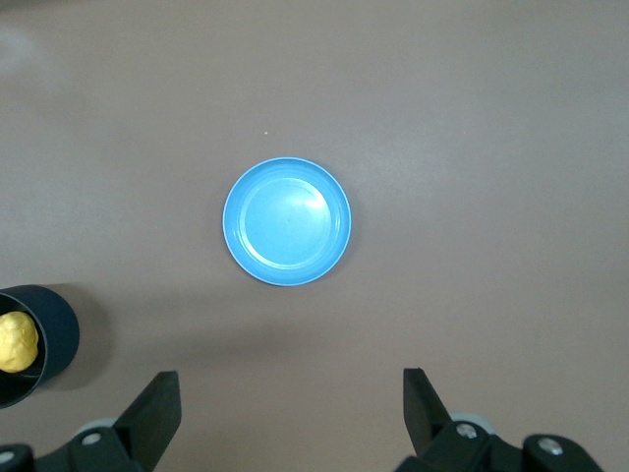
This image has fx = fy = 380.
<question>What advance is still needed to bring the fingertips level with the plate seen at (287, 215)?</question>
<answer>About 17.3 inches.</answer>
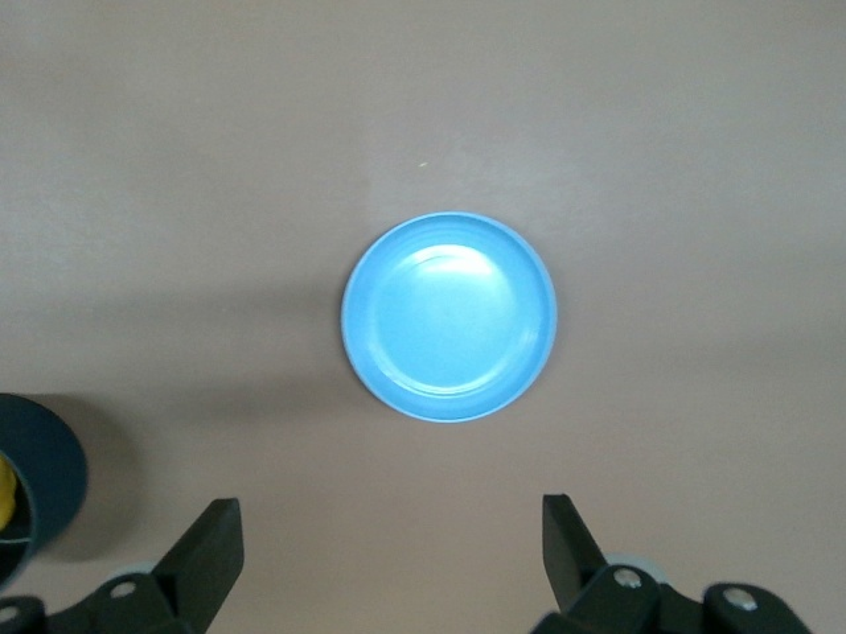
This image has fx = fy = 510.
<question>What advance is still needed to bring the fingertips level with the plate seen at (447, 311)?</question>
<answer>About 12.8 inches.</answer>
